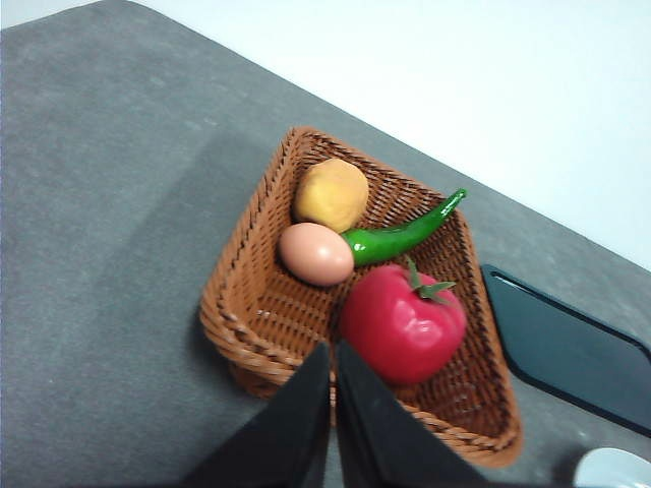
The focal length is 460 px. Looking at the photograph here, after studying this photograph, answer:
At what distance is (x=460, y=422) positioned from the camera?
0.289 metres

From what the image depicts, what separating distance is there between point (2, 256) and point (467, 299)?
1.026 feet

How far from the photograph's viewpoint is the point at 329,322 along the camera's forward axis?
337 mm

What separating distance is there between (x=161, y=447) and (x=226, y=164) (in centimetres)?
28.2

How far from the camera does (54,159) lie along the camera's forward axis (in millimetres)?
340

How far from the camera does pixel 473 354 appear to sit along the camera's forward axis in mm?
322

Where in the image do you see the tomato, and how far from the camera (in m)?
(403, 321), 0.274 m

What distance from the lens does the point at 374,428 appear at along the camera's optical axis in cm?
8.0

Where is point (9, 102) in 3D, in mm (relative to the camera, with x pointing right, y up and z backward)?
(-254, 112, -363)

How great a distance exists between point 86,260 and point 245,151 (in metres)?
0.232

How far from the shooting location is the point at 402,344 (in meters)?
0.273

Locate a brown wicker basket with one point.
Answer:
(255, 334)

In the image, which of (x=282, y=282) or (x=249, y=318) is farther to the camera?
(x=282, y=282)

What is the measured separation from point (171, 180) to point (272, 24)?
388 millimetres

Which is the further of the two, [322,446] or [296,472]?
[322,446]

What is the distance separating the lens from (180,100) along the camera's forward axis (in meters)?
0.499

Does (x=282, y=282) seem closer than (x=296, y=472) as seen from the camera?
No

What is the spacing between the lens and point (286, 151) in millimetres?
383

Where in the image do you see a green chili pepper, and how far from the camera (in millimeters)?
(403, 237), 418 millimeters

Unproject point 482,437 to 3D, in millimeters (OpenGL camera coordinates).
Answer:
(80, -103, -248)
